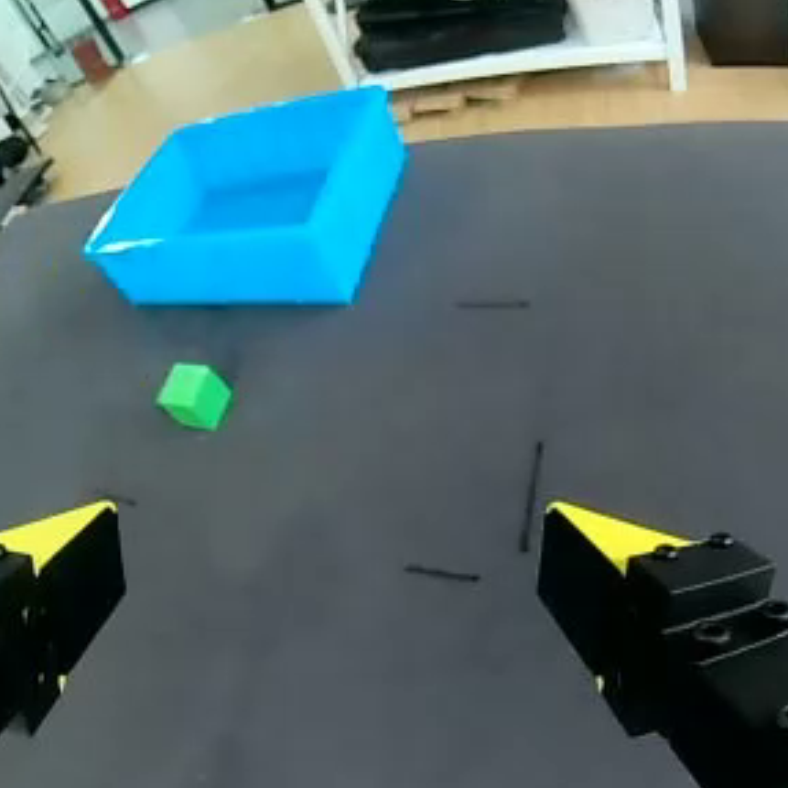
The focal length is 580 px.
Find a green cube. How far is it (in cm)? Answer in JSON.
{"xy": [196, 394], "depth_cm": 35.1}
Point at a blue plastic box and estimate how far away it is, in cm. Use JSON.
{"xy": [256, 207], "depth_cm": 51.2}
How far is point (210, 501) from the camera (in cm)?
33.0
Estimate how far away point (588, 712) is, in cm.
18.2
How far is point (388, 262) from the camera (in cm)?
40.3
